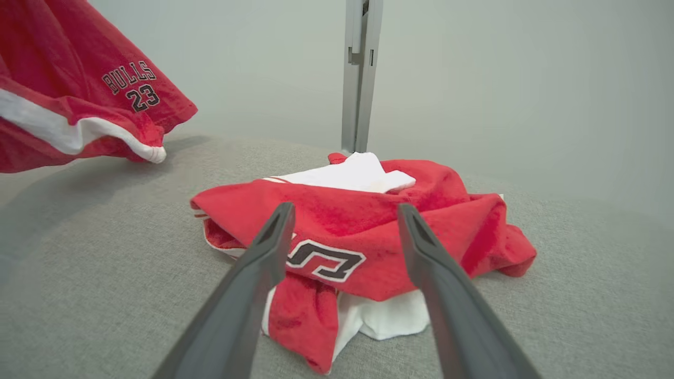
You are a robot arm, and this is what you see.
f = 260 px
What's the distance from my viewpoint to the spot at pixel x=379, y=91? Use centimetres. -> About 65.5 cm
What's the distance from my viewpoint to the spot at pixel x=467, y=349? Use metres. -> About 0.055 m
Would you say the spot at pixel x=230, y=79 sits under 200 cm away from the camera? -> Yes
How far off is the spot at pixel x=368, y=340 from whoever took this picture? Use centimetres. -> About 17.9 cm
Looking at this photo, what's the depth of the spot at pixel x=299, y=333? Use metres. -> About 0.155 m
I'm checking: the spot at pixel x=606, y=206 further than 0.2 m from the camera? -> Yes
